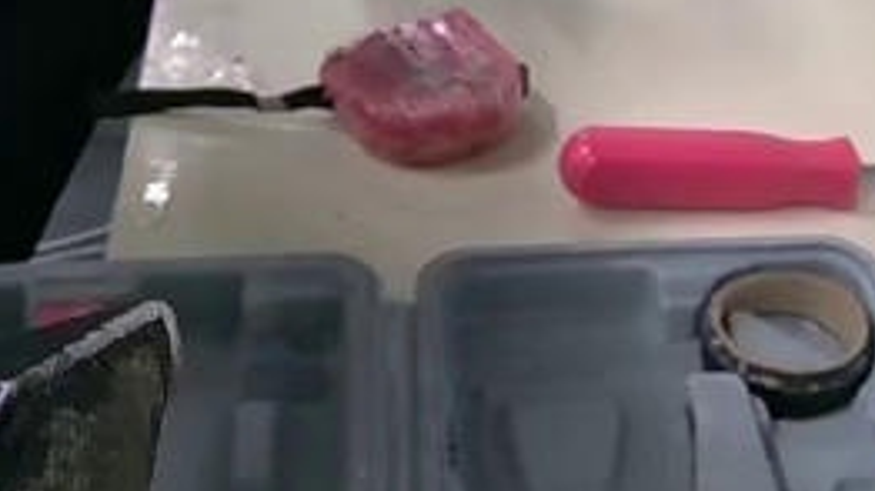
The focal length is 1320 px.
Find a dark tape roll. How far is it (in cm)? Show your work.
Pixel: (799, 295)
Endpoints: (699, 342), (873, 342)
Apparent span = 873 - 699 = 174 px
Real span ≈ 4.1 cm
Distance from the camera = focal length × real span / apparent span = 1320 × 4.1 / 174 = 31.1 cm
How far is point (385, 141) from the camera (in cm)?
38.9
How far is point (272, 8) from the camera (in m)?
0.463
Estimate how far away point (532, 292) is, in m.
0.330
